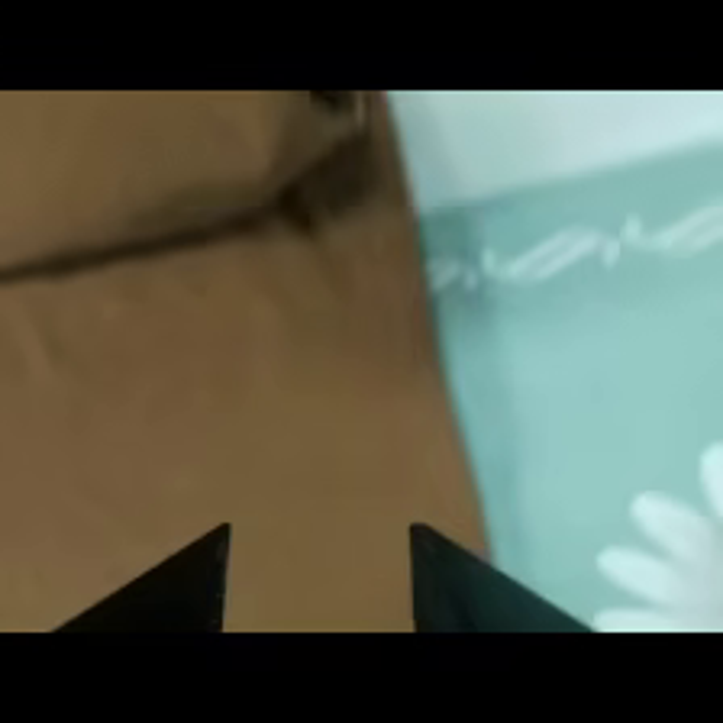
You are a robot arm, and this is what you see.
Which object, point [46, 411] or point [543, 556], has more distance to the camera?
point [46, 411]
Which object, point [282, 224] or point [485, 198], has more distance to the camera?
point [282, 224]
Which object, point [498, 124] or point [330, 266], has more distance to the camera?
point [330, 266]
